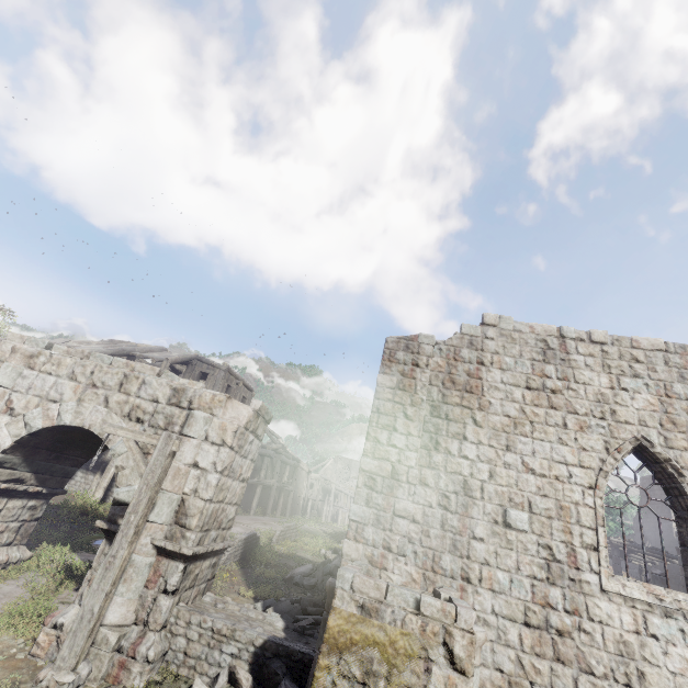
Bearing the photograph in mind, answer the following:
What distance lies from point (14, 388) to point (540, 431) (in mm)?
13660

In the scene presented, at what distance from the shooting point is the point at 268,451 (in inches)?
1117

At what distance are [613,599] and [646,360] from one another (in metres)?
5.59

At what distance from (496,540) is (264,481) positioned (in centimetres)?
2279

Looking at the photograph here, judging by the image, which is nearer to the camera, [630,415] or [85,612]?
[85,612]

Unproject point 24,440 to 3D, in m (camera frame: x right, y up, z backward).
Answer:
(-8.08, -2.46, -8.85)

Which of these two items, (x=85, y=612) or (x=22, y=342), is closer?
(x=85, y=612)

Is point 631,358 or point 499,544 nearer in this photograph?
point 499,544

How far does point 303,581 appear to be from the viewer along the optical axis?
1295 cm

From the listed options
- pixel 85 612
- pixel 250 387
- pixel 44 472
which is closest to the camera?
pixel 85 612

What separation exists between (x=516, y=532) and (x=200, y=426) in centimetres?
765

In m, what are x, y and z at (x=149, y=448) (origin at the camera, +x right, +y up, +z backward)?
(-4.77, -2.58, -8.61)

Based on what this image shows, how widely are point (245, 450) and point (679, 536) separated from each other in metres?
10.3

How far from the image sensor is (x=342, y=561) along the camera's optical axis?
7.45 meters

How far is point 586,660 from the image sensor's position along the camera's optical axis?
6.55 metres

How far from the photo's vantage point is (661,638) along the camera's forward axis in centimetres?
658

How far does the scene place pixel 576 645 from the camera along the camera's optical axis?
6.67 meters

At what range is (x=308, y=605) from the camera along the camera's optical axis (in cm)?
1014

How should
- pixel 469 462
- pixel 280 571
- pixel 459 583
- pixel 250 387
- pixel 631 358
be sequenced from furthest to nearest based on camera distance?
pixel 250 387
pixel 280 571
pixel 631 358
pixel 469 462
pixel 459 583

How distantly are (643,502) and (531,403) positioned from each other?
1614 inches

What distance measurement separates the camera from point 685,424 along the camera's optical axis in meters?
8.16

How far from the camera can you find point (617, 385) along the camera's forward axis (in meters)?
8.78

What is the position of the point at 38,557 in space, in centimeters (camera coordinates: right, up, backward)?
(-834, -587, -955)
